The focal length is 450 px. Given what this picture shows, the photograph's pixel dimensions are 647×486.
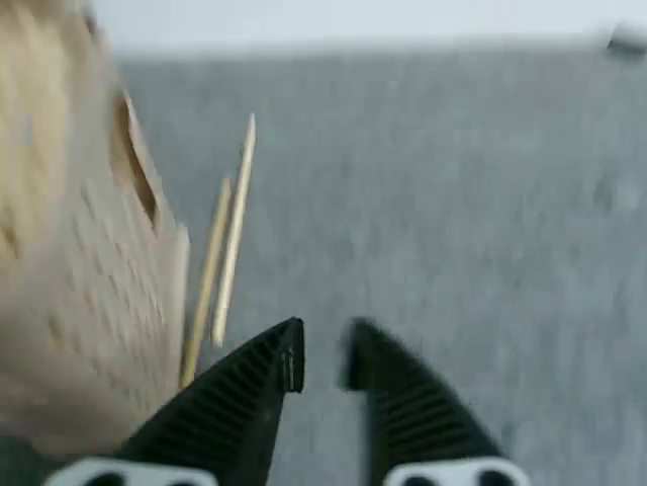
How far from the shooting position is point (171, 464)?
78 mm

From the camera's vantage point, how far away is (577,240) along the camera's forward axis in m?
0.31

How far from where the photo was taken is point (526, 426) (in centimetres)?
23.6

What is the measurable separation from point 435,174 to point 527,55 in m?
0.19

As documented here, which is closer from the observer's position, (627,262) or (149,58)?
(627,262)

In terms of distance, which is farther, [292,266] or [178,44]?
[178,44]

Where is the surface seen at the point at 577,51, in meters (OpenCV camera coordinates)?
(0.235, -0.186, 0.444)

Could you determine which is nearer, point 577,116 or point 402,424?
point 402,424

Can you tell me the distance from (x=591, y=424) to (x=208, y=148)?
301 mm

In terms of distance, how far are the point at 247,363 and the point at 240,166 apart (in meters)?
0.25

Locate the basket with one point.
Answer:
(91,303)

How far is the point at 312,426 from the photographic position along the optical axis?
0.754 feet

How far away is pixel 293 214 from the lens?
1.014ft

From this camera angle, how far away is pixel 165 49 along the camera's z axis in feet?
1.35

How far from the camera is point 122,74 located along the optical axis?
1.270 ft

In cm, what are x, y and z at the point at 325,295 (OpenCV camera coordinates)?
(-0.6, 3.1, 27.3)

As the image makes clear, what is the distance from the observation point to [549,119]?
381 millimetres

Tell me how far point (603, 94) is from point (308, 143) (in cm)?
26.9
